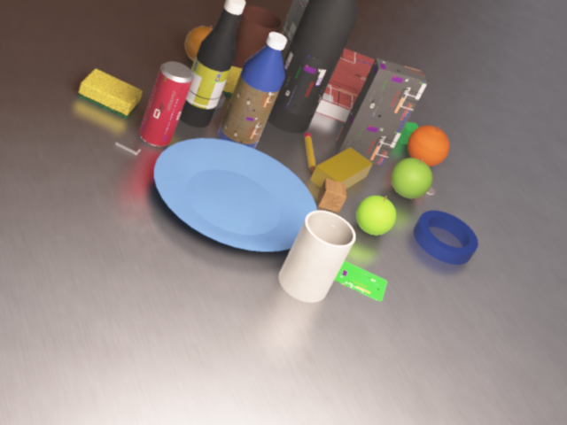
Q: what depth is the sponge at column 110, row 93 at
Use meters. Tell me briefly.
A: 1.64 metres from the camera.
Q: Need the can at column 166, row 104's length. Use meters. Tell me briefly.
A: Around 0.14 metres long.
Q: Between the cup at column 253, row 32 and the mug at column 316, row 256, which is nearer the lens? Tell me briefly.
A: The mug is nearer.
Q: Give me the range from the camera to the can at column 166, row 104. Use meters. Tell me briefly.
A: I'd say 1.57 metres.
